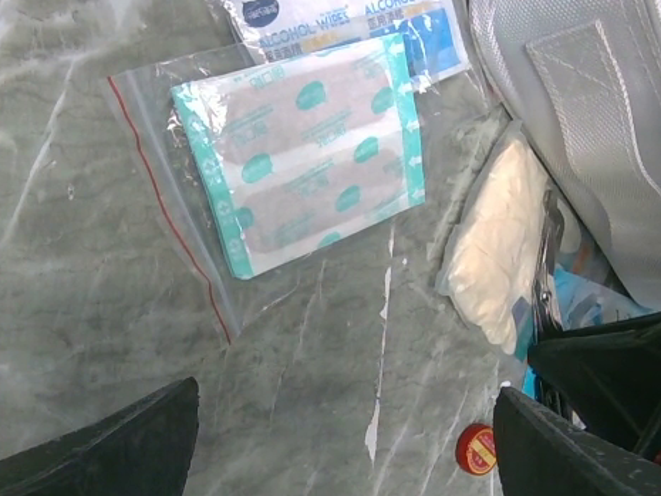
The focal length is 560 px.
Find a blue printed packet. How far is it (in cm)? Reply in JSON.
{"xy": [306, 144], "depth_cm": 19.4}
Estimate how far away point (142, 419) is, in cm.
11.3
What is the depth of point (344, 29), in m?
0.204
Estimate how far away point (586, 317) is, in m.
0.323
